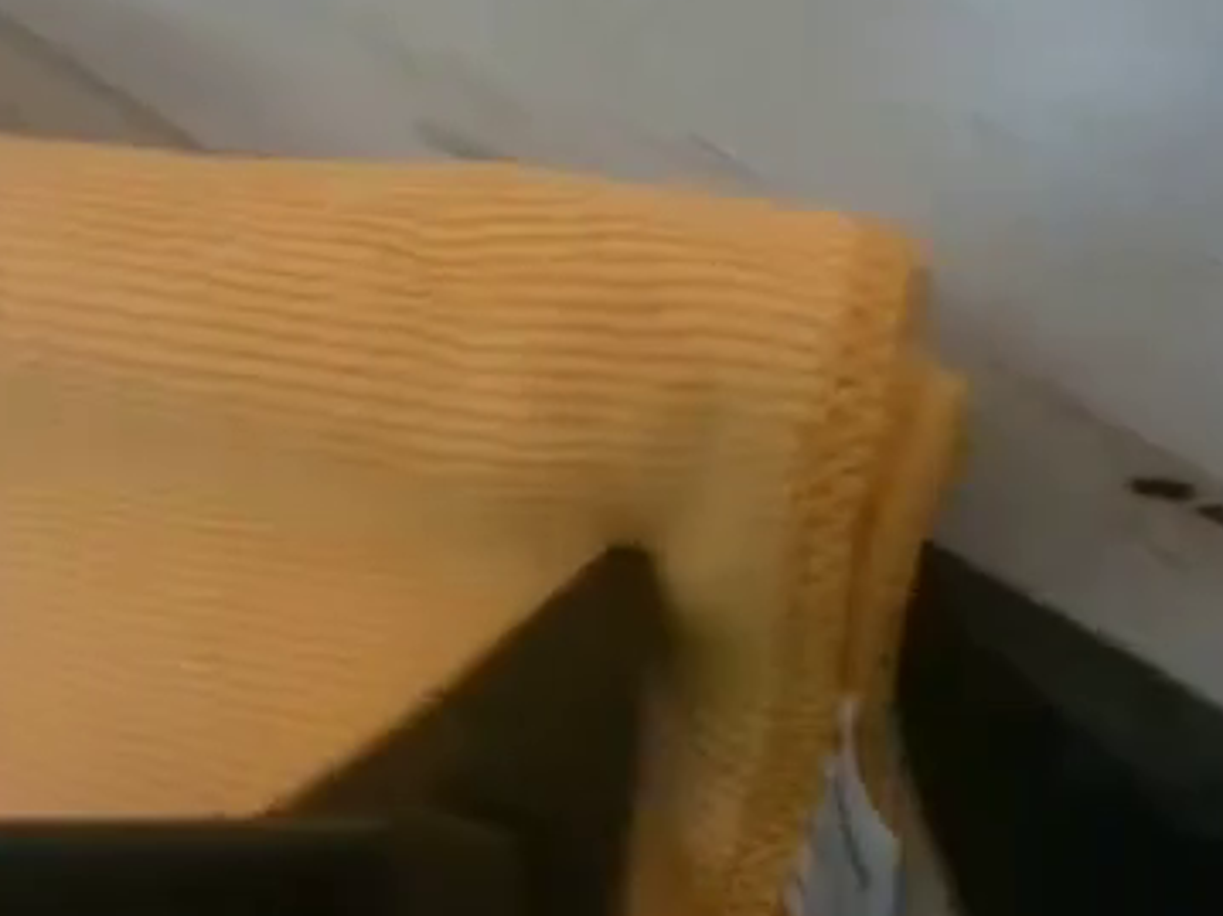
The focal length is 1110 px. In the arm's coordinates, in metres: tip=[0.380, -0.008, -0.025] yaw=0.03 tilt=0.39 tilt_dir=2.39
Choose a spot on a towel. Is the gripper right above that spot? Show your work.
Towel: pixel (836, 458)
Spot straight below the gripper: (771, 581)
Gap right in the image ~ 0.008 m
Gap up in the image ~ 0.016 m
Image right, in the arm's axes = (cos(yaw), sin(yaw)) = (cos(0.03), sin(0.03)) = (1.000, 0.030)
Image up, in the arm's axes = (-sin(yaw), cos(yaw)) = (-0.030, 1.000)
Move = gap right * image right + gap up * image up = 0.008 * (1.000, 0.030) + 0.016 * (-0.030, 1.000) = (0.008, 0.016) m
Goal = tip + move = (0.380, -0.008) + (0.008, 0.016) = (0.388, 0.008) m
Distance to move = sqrt(0.008**2 + 0.016**2) = 0.018 m
Lined up (within 0.02 m)? 0.018 < 0.02, so yes
